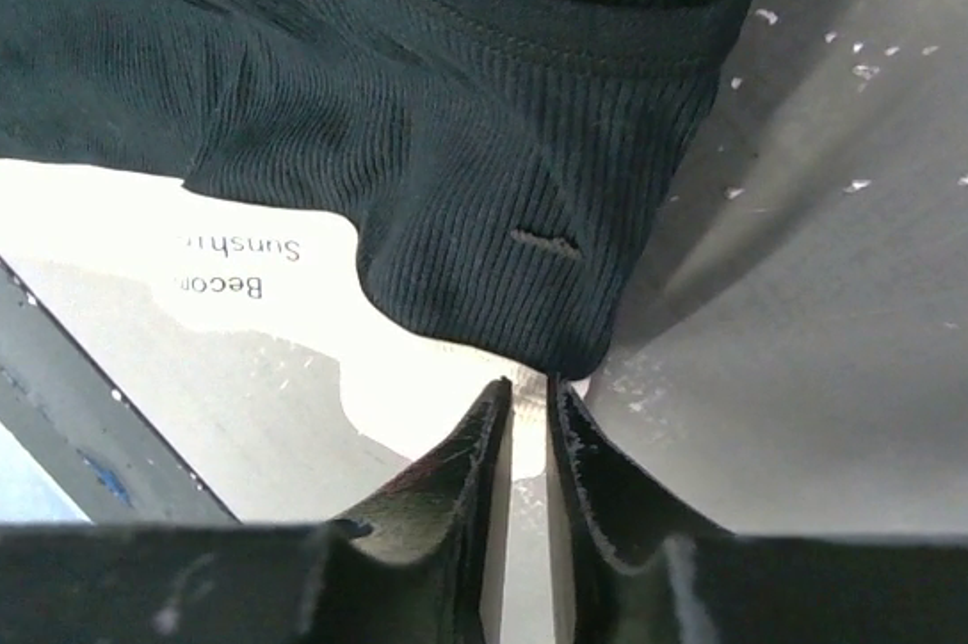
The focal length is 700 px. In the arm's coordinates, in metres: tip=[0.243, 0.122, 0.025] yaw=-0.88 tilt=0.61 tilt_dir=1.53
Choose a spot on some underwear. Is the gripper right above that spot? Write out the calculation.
Underwear: at (333, 63)
Going straight down, the gripper lands at: (561, 358)
Gap right in the picture ≈ -0.055 m
Gap up in the picture ≈ 0.062 m
Picture right, in the arm's axes = (cos(yaw), sin(yaw)) = (cos(-0.88), sin(-0.88)) = (0.637, -0.771)
Picture up, in the arm's axes = (-sin(yaw), cos(yaw)) = (0.771, 0.637)
Move = gap right × picture right + gap up × picture up = -0.055 × (0.637, -0.771) + 0.062 × (0.771, 0.637) = (0.013, 0.082) m
Target = tip + move = (0.243, 0.122) + (0.013, 0.082) = (0.256, 0.204) m
Length of the move = √(0.013² + 0.082²) = 0.083 m
Lined up (within 0.02 m)? 0.083 ≥ 0.02, so no
